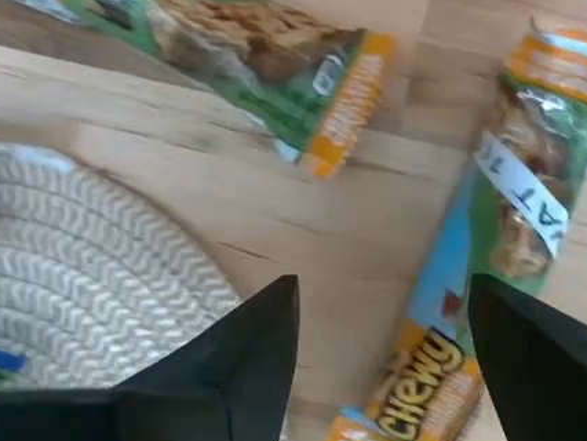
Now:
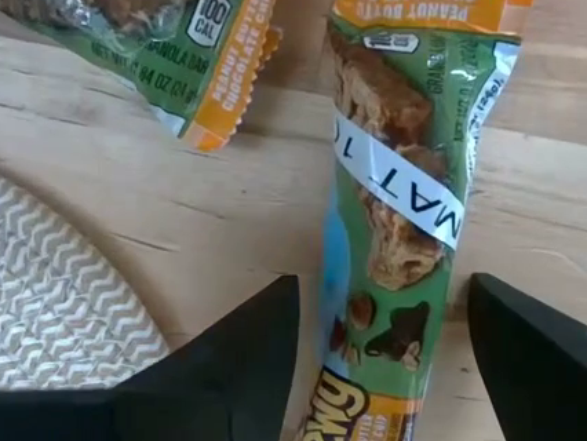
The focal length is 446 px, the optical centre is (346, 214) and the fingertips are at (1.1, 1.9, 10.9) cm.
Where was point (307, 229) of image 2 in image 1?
[392, 245]
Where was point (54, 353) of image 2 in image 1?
[164, 343]
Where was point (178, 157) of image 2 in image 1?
[283, 182]
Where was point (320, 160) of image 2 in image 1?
[408, 191]
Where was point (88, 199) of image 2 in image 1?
[202, 213]
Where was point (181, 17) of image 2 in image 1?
[308, 73]
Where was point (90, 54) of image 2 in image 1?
[234, 97]
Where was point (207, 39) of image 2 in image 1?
[324, 90]
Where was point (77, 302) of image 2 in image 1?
[189, 299]
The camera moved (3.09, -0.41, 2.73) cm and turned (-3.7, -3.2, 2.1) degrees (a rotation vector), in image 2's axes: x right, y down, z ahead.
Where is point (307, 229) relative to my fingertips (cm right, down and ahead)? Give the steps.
Match in image 1: (392, 245)
Lens distortion: small
Without the rotation = (392, 245) rotated by (3.7, 3.2, -2.1) degrees = (418, 214)
Disparity in x = 418 − 307 = 111 px
Pixels from centre = 418 − 346 = 72 px
Depth = (focal length × move right − pixels from centre × move ahead) ÷ disparity = (446 × 3.09 − 72 × 2.73) ÷ 111 = (1378.14 − 196.56) ÷ 111 = 1181.58 ÷ 111 = 10.6 cm
Right of the camera = (x − centre x) × depth ÷ focal length = (307 − 346) × 10.6 ÷ 446 = -0.9 cm
Down from the camera = (y − centre y) × depth ÷ focal length = (229 − 214) × 10.6 ÷ 446 = 0.4 cm
Offset = (right, down, depth) − fingertips = (-0.9, 0.4, 10.6) − (1.1, 1.9, 10.9) = (-2.0, -1.5, -0.3) cm
Is that point where the fingertips would close? maybe
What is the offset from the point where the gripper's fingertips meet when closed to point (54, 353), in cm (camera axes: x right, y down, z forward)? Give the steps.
Match in image 1: (164, 343)
Lens distortion: small
Without the rotation = (164, 343) rotated by (3.7, 3.2, -2.1) degrees = (199, 316)
Disparity in x = 199 − 54 = 145 px
Pixels from centre = 199 − 346 = -147 px
Depth = (focal length × move right − pixels from centre × move ahead) ÷ disparity = (446 × 3.09 − (-147) × 2.73) ÷ 145 = (1378.14 − (-401.31)) ÷ 145 = 1779.45 ÷ 145 = 12.3 cm
Right of the camera = (x − centre x) × depth ÷ focal length = (54 − 346) × 12.3 ÷ 446 = -8.1 cm
Down from the camera = (y − centre y) × depth ÷ focal length = (353 − 214) × 12.3 ÷ 446 = 3.8 cm
Offset = (right, down, depth) − fingertips = (-8.1, 3.8, 12.3) − (1.1, 1.9, 10.9) = (-9.2, 1.9, 1.4) cm
Is that point where the fingertips would close? no
